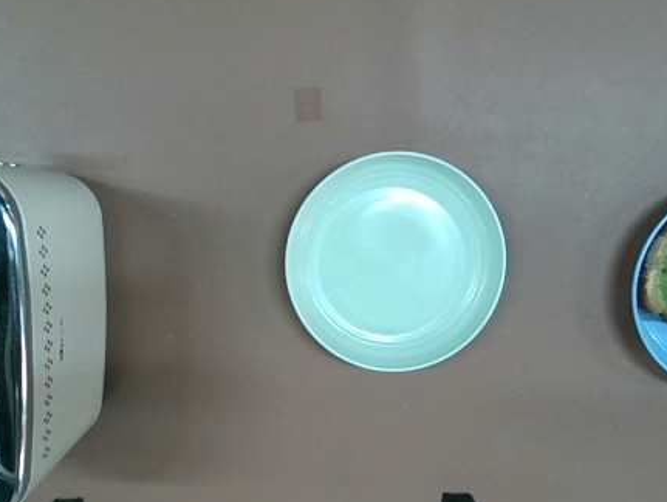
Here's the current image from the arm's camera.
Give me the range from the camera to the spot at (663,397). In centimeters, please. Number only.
59.5
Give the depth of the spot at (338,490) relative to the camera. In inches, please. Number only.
22.9
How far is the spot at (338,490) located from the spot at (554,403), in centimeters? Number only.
22.9
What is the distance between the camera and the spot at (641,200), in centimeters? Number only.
57.8
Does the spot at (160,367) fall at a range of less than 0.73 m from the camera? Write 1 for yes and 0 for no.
1
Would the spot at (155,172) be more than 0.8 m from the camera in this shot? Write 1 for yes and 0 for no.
0
